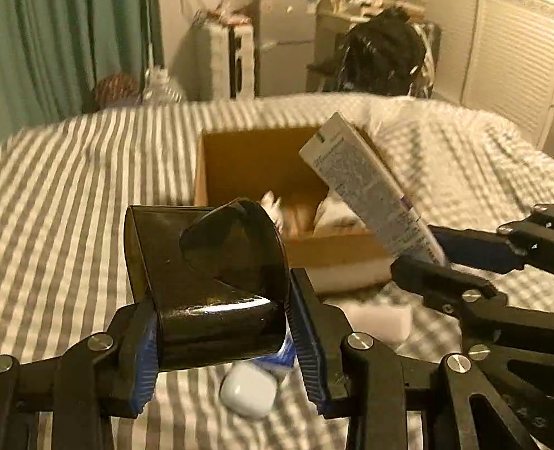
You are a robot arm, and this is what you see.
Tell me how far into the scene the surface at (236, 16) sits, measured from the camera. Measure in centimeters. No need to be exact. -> I'd estimate 172 cm.
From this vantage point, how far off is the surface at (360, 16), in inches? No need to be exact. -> 78 in from the camera.
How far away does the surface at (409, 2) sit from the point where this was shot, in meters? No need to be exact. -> 2.06 m from the camera.
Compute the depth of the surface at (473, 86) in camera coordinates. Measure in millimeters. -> The depth is 2265 mm.
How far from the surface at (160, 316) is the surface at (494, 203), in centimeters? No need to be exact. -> approx 56 cm
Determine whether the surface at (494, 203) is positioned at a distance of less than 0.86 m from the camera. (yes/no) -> Yes
